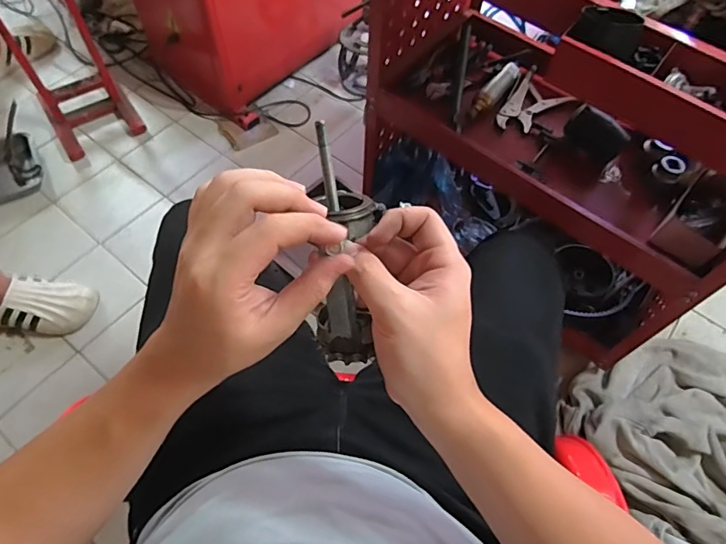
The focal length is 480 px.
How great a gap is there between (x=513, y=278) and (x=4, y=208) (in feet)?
4.147

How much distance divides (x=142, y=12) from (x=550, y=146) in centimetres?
114.3

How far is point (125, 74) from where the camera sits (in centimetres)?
142.5

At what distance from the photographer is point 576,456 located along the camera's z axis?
18.68 inches

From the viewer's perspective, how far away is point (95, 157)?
4.271 feet

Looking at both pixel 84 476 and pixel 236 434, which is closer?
pixel 84 476

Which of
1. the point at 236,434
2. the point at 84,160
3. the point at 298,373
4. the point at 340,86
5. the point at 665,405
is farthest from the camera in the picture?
the point at 340,86

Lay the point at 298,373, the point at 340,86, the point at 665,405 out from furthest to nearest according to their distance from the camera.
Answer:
the point at 340,86 → the point at 665,405 → the point at 298,373

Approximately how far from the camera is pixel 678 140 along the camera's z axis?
33.31 inches

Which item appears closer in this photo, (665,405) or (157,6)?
(665,405)

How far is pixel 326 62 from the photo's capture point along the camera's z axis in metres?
1.475

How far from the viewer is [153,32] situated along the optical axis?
4.391 feet

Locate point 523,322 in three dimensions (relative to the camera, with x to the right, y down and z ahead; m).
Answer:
(0.167, 0.053, 0.499)

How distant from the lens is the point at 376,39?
31.30 inches

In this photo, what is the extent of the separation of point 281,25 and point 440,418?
139.8 cm

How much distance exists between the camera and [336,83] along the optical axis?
1.466m

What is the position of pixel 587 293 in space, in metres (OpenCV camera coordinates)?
(0.464, 0.044, 0.986)

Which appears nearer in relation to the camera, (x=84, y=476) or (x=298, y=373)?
(x=84, y=476)

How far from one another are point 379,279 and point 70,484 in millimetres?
224

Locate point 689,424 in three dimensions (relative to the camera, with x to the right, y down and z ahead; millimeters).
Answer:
(616, 288, 901)

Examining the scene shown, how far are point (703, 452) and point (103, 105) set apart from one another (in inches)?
65.38

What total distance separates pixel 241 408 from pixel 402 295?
0.936ft

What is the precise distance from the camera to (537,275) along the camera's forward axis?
54.7 cm
